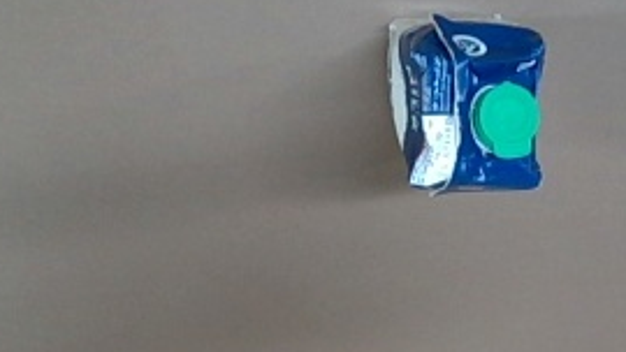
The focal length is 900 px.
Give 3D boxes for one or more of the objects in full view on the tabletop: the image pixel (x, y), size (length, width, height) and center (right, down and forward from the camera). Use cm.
blue milk carton: [464, 93]; [7.8, 6.9, 20.4]; [7.9, -5.2, 51.4] cm

